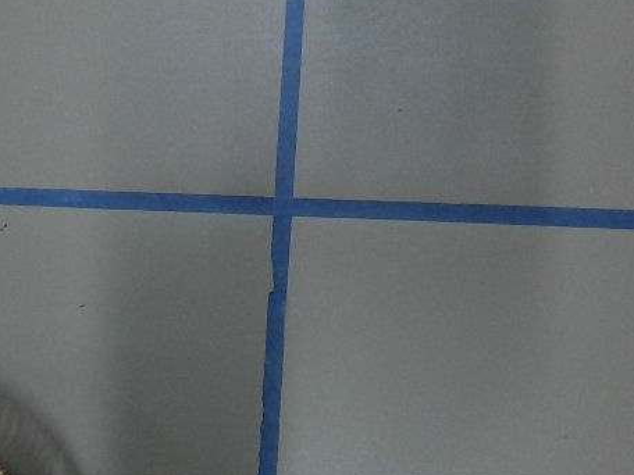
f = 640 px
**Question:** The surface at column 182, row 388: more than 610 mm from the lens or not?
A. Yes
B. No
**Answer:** B. No

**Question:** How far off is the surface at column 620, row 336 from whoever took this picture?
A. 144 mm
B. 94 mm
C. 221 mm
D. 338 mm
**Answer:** D. 338 mm

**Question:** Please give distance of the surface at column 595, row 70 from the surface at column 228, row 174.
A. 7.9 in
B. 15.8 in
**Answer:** A. 7.9 in

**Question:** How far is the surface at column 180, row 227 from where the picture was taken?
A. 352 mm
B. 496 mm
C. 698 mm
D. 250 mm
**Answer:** A. 352 mm

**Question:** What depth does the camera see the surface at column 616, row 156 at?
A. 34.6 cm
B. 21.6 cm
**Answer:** A. 34.6 cm

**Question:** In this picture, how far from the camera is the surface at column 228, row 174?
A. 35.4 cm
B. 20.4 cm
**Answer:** A. 35.4 cm

